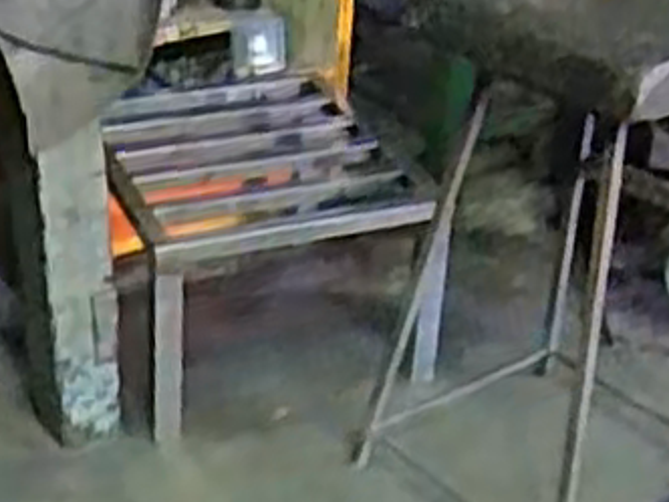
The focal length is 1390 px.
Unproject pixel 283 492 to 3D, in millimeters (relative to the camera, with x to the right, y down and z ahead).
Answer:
(-46, 219, 1266)

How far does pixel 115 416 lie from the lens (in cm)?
132.7

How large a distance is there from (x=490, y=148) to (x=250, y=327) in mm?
470

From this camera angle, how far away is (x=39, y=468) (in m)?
1.267

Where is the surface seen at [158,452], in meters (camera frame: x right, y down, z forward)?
(-0.163, 0.187, 1.297)

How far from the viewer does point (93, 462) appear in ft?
4.193

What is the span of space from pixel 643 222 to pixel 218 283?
495 millimetres

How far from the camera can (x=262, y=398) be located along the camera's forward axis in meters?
1.440

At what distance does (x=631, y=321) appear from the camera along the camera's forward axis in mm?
1579

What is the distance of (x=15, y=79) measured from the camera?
3.570 ft

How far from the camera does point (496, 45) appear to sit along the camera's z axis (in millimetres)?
1023

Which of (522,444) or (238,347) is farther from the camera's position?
(238,347)

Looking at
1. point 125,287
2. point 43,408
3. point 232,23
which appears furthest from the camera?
point 232,23

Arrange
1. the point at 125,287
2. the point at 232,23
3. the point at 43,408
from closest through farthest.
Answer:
1. the point at 43,408
2. the point at 125,287
3. the point at 232,23

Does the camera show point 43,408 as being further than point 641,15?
Yes

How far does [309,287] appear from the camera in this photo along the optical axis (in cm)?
163.6

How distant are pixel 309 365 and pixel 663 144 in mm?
441

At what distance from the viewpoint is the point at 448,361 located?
155.6cm

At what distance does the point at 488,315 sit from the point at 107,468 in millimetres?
516

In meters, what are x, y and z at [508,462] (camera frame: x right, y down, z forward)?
(0.161, 0.196, 1.294)

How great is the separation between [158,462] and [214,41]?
66.0 cm

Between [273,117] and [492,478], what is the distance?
0.465 m
